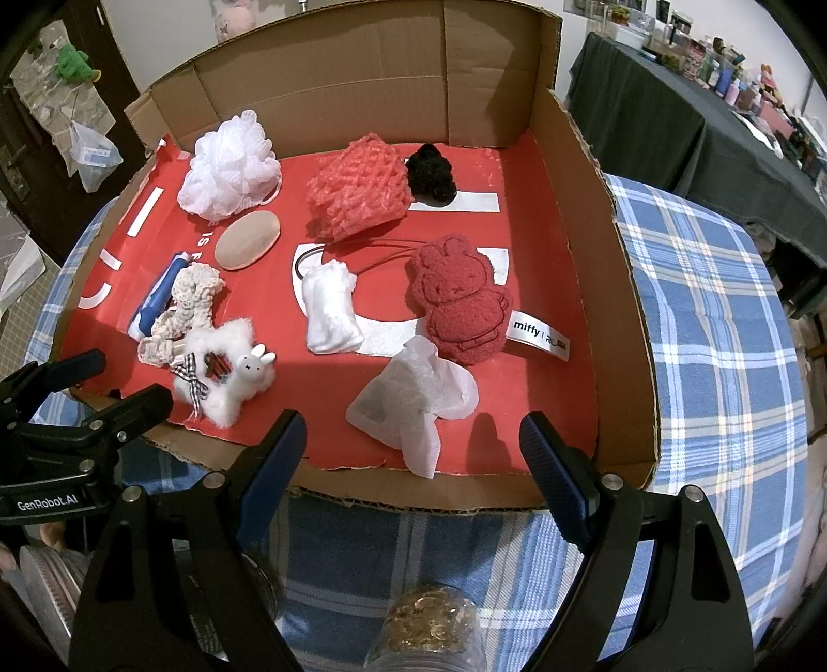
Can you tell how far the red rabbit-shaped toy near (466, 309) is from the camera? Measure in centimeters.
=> 14.2 cm
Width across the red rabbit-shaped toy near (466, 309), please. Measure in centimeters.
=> 3.8 cm
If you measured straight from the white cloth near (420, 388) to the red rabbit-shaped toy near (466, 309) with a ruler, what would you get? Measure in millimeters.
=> 41 mm
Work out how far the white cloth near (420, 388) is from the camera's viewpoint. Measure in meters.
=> 0.137 m
